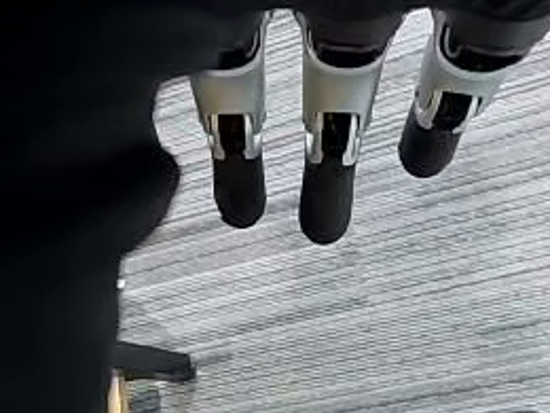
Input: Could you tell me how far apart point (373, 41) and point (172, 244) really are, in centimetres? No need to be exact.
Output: 52 centimetres or so.
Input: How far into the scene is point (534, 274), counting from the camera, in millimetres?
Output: It's about 524 millimetres away.
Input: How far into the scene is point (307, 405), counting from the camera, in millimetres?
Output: The camera is 550 millimetres from point (307, 405).
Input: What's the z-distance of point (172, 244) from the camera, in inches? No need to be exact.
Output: Depth: 25 inches.
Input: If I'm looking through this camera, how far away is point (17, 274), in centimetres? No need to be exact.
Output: Roughly 5 centimetres.
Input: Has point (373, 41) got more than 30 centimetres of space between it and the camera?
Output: no
